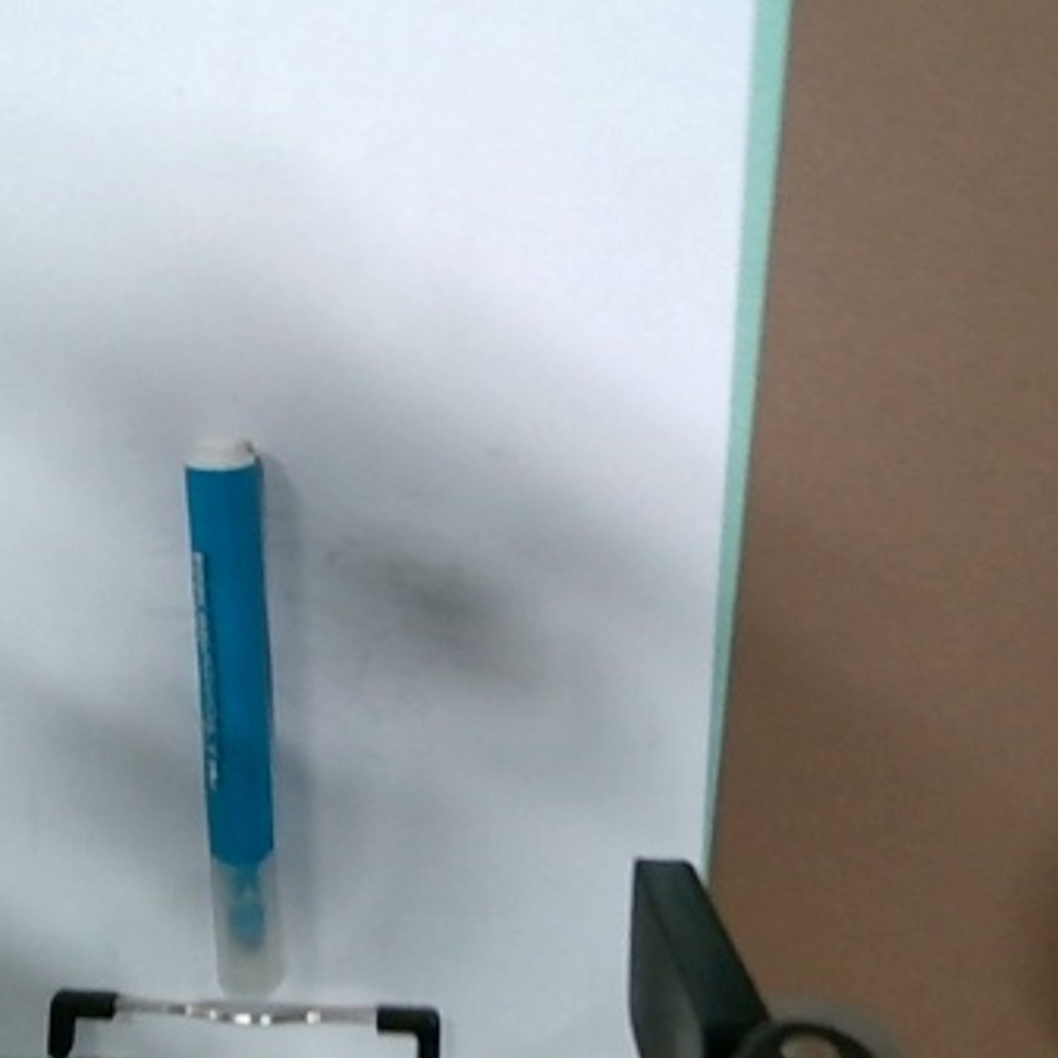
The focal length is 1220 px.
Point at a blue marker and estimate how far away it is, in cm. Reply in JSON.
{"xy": [221, 475], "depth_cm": 26.4}
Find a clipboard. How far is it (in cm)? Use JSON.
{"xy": [312, 108], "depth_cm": 26.5}
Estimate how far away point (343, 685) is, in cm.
28.6
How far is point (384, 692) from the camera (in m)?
0.286
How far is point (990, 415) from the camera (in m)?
0.276
